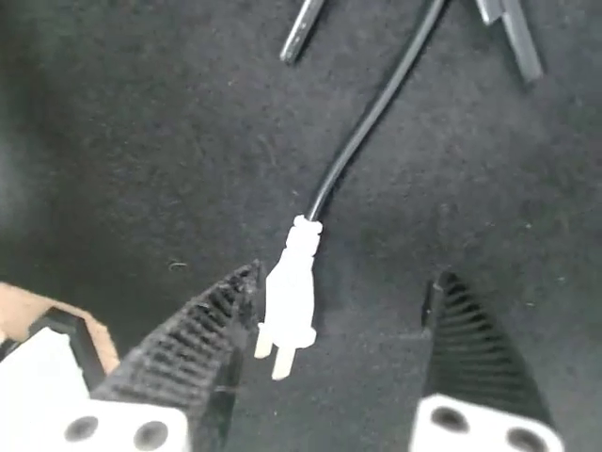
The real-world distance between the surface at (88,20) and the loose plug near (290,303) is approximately 102 millimeters.
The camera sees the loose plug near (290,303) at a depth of 136 millimeters.
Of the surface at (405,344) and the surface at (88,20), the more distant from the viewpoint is the surface at (405,344).
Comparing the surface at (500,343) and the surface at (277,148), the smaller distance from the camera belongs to the surface at (500,343).
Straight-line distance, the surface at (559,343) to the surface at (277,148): 114 millimeters.
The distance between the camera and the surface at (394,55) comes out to 116 millimeters.
